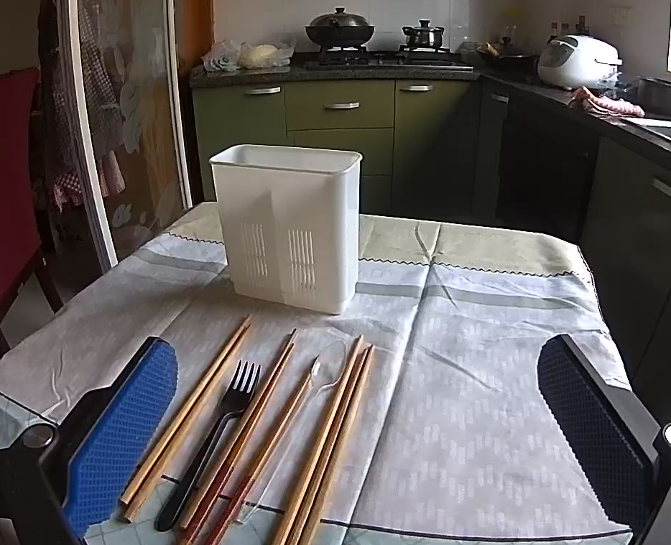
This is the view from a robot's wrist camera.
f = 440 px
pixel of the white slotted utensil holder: column 291, row 226
